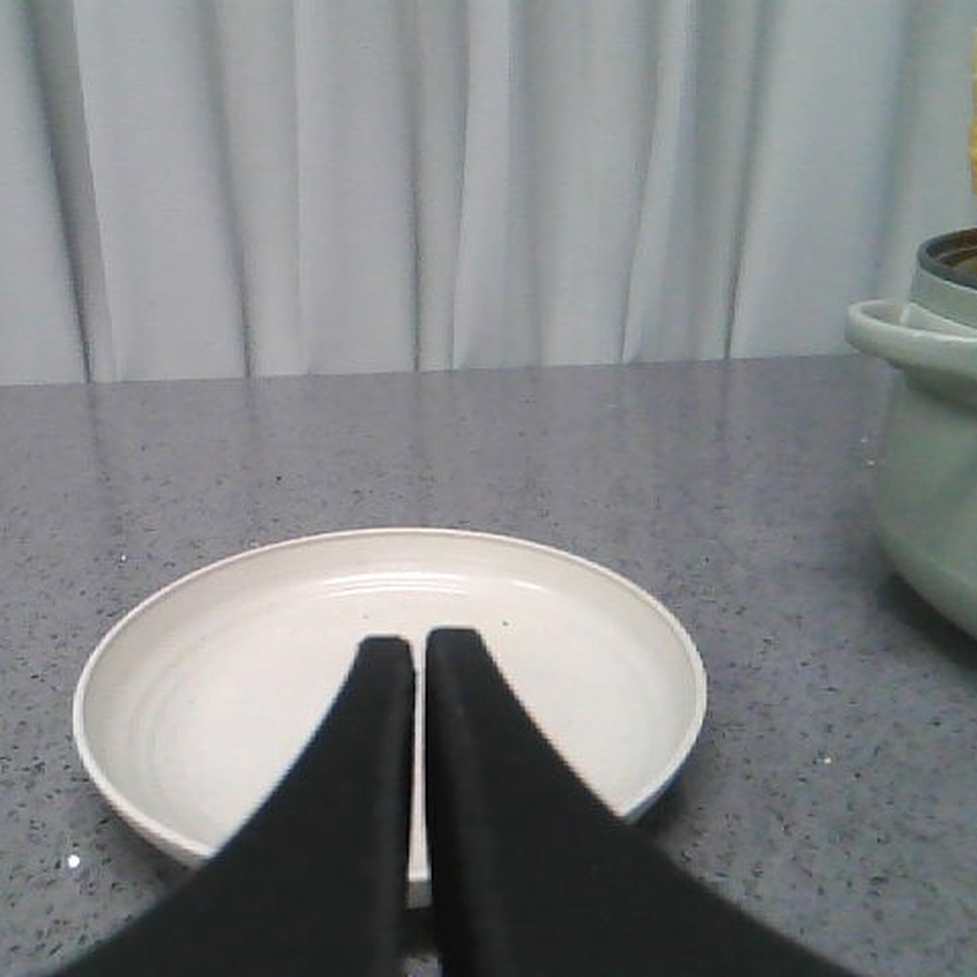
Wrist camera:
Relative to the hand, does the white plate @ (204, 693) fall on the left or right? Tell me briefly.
Left, as far as I can tell.
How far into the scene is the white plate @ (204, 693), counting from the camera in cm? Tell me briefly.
I'd estimate 34.6 cm.
